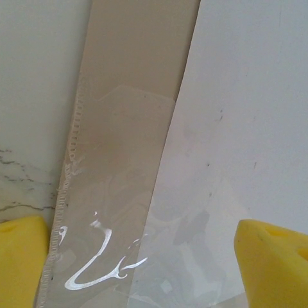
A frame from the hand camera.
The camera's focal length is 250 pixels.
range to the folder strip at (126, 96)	9.1 centimetres.
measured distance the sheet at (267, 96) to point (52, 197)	11.8 centimetres.
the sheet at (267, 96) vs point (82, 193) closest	Point (82, 193).
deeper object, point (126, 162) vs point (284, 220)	Point (284, 220).
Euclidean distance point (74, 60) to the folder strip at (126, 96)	2.2 centimetres.
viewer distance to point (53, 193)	8.7 centimetres.
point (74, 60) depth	7.8 centimetres.
